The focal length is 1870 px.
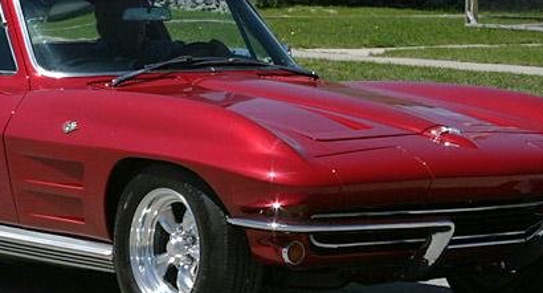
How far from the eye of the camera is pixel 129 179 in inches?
296

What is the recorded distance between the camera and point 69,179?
7639 millimetres

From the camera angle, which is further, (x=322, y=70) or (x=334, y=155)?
(x=322, y=70)

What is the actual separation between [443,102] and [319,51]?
53.1ft

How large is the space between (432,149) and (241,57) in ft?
5.40

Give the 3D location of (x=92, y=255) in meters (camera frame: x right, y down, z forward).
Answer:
(-0.73, 0.44, 7.60)

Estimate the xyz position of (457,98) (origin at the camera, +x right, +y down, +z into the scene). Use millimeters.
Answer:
(826, -212, 8345)

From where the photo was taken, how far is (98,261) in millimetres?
7605

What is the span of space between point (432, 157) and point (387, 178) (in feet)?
0.87

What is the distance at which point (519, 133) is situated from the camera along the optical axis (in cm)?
758

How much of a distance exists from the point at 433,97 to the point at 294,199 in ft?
5.78

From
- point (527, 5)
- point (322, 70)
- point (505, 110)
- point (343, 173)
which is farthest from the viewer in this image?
point (527, 5)

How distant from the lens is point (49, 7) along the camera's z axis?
333 inches

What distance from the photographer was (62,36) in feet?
27.6

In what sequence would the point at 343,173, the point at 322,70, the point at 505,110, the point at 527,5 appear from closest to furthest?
the point at 343,173
the point at 505,110
the point at 322,70
the point at 527,5

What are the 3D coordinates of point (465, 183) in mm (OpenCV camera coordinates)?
(728, 139, 7061)

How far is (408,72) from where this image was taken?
21.0 meters

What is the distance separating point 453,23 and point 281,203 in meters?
23.3

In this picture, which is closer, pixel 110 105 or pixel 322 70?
pixel 110 105

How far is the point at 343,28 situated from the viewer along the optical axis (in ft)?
93.0

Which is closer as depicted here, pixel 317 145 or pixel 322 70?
pixel 317 145

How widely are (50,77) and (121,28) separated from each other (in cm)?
49

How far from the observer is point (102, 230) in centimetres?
756
